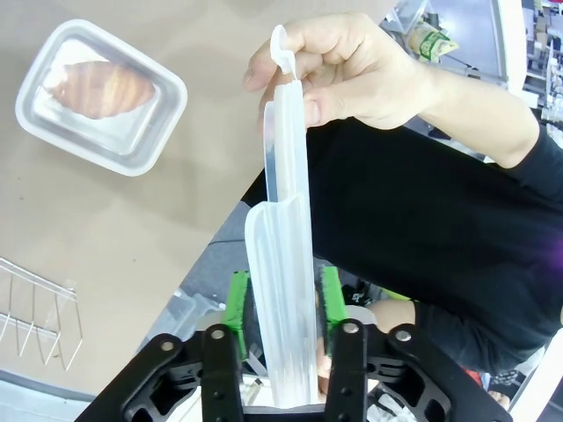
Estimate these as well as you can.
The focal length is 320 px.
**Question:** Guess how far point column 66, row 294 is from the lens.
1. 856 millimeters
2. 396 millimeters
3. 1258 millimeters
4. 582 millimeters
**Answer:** 2. 396 millimeters

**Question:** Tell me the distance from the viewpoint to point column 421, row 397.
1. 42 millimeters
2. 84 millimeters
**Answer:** 2. 84 millimeters

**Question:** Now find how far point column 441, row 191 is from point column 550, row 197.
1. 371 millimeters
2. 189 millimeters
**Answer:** 2. 189 millimeters

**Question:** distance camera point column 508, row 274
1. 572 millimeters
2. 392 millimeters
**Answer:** 2. 392 millimeters

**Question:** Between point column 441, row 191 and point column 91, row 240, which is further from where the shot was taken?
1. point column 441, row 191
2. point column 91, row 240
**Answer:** 1. point column 441, row 191

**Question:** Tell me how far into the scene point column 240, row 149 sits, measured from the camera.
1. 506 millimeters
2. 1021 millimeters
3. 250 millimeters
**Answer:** 1. 506 millimeters

